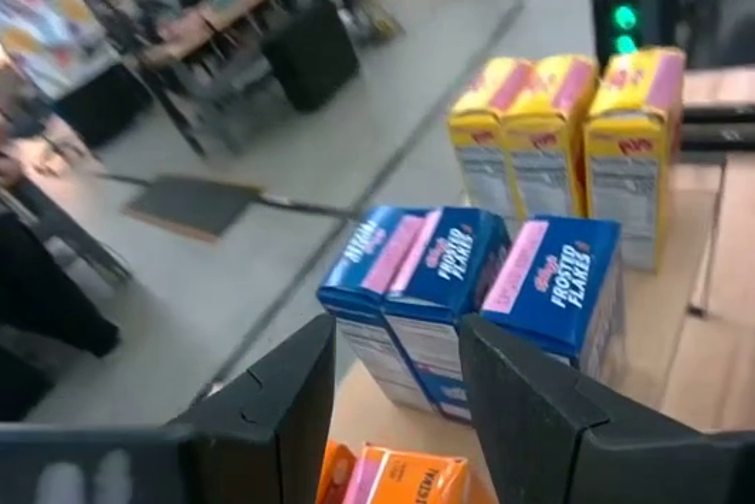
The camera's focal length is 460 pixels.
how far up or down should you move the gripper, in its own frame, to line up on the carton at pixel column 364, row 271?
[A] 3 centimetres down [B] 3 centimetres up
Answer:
A
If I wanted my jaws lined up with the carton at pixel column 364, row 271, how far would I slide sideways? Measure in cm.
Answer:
1 centimetre to the left.
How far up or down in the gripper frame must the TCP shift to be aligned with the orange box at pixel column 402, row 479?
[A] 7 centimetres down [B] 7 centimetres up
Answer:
A
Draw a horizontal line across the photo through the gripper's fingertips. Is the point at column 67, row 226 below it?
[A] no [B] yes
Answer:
A
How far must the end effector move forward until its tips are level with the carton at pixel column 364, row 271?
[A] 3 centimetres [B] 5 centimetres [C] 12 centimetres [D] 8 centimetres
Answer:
C
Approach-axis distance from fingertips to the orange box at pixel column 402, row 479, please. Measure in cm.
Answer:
3 centimetres.
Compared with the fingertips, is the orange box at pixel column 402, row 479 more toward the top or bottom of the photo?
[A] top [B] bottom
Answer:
B
